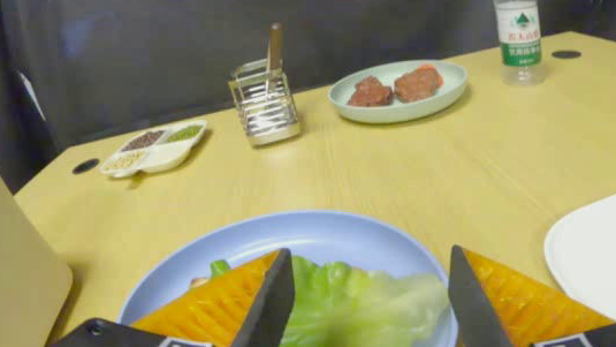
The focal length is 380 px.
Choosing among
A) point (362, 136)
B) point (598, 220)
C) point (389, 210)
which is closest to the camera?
point (598, 220)

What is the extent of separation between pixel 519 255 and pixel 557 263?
0.039 m

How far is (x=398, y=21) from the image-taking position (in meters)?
0.793

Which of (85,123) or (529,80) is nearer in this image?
(529,80)

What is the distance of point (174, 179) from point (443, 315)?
441 millimetres

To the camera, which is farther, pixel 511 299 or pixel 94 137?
pixel 94 137

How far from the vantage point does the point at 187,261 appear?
0.972ft

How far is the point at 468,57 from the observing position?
0.666m

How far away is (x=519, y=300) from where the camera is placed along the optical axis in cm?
10.2

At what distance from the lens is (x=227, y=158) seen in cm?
54.4

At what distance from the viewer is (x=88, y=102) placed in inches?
33.52

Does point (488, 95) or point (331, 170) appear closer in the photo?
point (331, 170)

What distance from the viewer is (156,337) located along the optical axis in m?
0.087

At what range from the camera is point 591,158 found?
0.294 metres

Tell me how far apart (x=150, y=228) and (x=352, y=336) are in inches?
12.14

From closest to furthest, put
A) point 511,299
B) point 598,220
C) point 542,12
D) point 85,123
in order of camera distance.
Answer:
point 511,299, point 598,220, point 542,12, point 85,123

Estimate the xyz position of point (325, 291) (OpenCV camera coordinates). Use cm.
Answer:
(0.8, 8.7, 23.2)

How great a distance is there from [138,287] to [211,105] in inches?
27.53

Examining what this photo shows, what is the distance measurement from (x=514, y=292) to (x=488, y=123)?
36.2cm

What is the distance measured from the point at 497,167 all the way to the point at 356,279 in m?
0.206

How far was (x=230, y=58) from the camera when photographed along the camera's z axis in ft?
2.738

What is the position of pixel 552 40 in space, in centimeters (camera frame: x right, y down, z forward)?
(53.1, -32.0, 65.3)

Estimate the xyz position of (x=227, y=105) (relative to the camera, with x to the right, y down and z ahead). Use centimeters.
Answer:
(-20.0, -18.1, 89.2)
